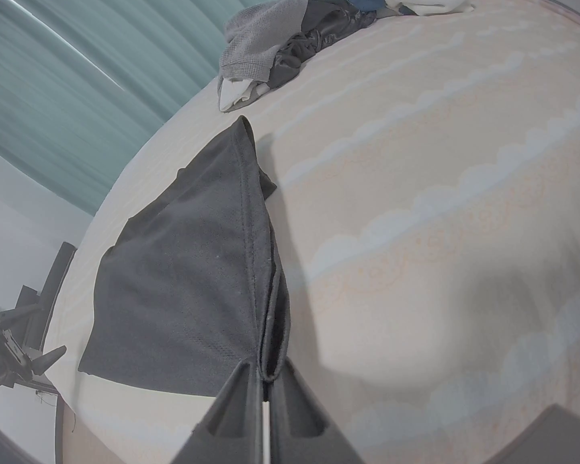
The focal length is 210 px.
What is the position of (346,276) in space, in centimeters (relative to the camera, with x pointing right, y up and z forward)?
(2.6, -2.0, 9.4)

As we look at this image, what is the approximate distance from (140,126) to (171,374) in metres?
1.93

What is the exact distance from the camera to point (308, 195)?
0.13 metres

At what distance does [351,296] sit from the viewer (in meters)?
0.09

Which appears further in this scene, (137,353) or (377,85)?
(377,85)

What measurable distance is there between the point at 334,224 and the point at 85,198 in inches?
111.65

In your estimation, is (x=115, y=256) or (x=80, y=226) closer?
(x=115, y=256)

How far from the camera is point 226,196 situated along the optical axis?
14.7 centimetres

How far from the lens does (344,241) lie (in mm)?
104

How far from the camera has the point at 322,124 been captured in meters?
0.17

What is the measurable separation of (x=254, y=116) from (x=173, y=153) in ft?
0.84

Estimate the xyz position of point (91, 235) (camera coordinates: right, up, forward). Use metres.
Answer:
(-0.840, 0.003, 0.651)

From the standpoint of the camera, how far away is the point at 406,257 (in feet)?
0.28

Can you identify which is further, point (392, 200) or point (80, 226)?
point (80, 226)

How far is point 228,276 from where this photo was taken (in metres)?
0.11

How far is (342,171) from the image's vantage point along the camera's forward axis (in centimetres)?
13.0

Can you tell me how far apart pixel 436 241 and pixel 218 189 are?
145mm

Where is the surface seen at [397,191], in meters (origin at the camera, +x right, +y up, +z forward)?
(0.056, 0.021, 0.104)

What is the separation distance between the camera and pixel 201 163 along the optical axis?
188mm

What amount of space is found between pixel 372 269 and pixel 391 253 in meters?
0.01

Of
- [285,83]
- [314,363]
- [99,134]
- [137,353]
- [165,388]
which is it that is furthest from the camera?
[99,134]

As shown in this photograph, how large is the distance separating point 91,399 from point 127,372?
0.440ft

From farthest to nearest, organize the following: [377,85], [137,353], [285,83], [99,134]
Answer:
1. [99,134]
2. [285,83]
3. [377,85]
4. [137,353]
